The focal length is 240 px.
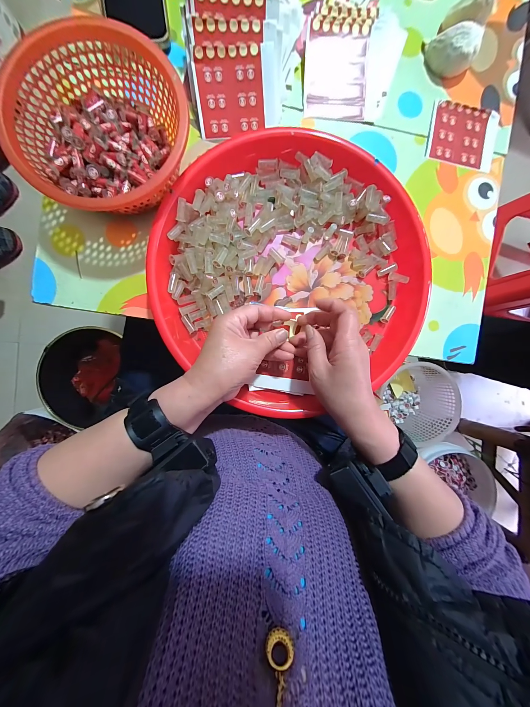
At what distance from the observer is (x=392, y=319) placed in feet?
1.056

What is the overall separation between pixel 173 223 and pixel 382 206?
25.6 cm

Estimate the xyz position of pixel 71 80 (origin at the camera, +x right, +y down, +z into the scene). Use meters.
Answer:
(-0.210, -0.295, 0.261)

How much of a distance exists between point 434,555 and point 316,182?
14.84 inches

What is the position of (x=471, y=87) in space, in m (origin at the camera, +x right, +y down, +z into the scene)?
(0.292, -0.375, 0.340)

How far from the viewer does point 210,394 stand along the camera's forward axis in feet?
0.747

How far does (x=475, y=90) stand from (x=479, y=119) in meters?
0.044

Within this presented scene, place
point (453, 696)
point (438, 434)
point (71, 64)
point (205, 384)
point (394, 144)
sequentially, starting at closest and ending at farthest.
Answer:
point (453, 696) → point (205, 384) → point (71, 64) → point (394, 144) → point (438, 434)

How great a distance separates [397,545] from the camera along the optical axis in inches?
6.71

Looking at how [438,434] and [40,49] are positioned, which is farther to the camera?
[438,434]

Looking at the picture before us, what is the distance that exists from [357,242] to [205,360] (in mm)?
252

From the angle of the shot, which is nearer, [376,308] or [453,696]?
[453,696]

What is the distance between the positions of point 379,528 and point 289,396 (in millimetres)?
162

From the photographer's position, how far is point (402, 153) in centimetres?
33.1

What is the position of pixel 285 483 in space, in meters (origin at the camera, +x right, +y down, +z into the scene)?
(0.022, 0.138, 0.255)

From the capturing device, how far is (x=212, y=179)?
0.933 feet

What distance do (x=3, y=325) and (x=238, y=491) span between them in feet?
3.424

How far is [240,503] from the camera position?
0.205 meters

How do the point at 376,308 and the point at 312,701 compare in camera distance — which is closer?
the point at 312,701

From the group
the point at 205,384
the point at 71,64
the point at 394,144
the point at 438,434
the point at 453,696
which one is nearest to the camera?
the point at 453,696

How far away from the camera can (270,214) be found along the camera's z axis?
0.992 ft

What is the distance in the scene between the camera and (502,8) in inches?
13.62

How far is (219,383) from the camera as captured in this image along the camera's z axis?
227mm
